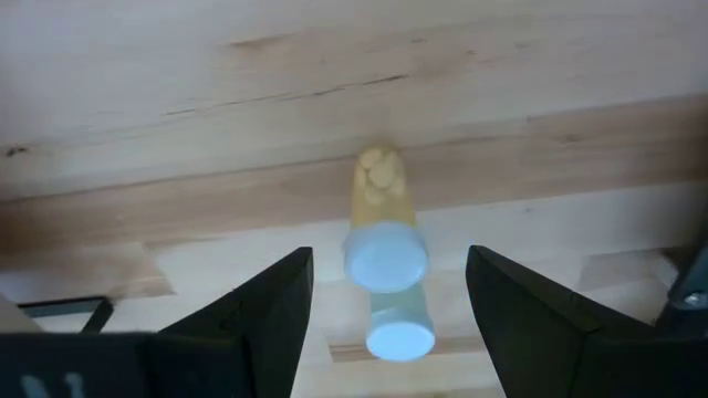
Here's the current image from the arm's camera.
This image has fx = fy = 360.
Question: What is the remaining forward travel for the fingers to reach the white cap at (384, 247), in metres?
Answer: 0.010 m.

